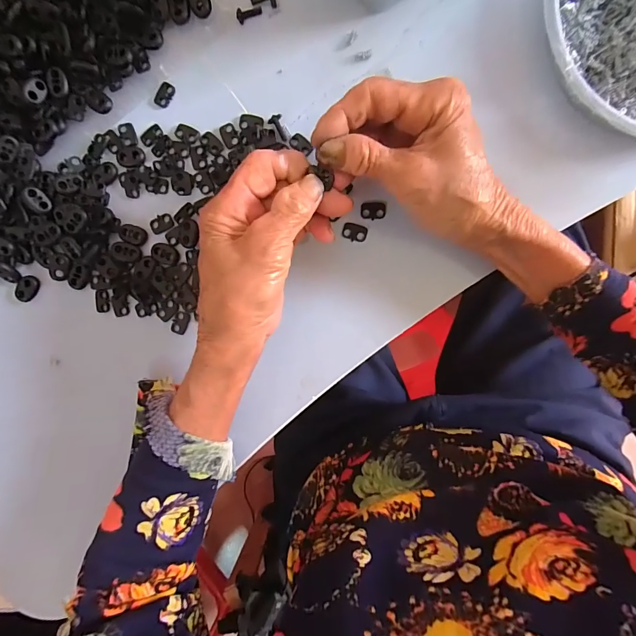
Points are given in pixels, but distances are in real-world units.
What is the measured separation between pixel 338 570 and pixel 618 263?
506 millimetres

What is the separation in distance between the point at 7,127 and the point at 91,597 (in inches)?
13.04

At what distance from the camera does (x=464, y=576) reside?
236mm

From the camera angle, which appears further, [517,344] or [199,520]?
[517,344]

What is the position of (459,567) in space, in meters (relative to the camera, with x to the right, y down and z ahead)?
(0.091, 0.161, 0.244)

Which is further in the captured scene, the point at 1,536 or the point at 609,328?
the point at 1,536

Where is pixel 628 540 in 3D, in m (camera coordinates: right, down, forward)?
(0.221, 0.158, 0.269)

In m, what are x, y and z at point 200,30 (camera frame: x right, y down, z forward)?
(-0.087, -0.214, 0.282)

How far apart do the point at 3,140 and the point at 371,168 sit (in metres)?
0.275

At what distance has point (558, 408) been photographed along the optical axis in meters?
0.397

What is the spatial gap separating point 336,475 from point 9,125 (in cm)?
40.3

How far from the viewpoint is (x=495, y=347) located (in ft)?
1.514

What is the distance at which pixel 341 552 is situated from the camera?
265 millimetres

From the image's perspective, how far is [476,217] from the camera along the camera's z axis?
220 mm

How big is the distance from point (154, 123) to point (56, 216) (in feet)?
0.339

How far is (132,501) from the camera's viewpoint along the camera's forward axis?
241mm

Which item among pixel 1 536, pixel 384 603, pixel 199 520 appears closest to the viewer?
pixel 384 603

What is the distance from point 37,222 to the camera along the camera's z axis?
0.948 ft

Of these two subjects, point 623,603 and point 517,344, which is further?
point 517,344

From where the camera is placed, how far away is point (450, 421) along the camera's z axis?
412 mm

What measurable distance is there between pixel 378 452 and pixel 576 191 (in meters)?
0.270

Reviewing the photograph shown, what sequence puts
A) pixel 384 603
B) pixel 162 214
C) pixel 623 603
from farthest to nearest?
pixel 162 214 → pixel 384 603 → pixel 623 603

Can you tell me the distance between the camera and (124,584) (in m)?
0.237
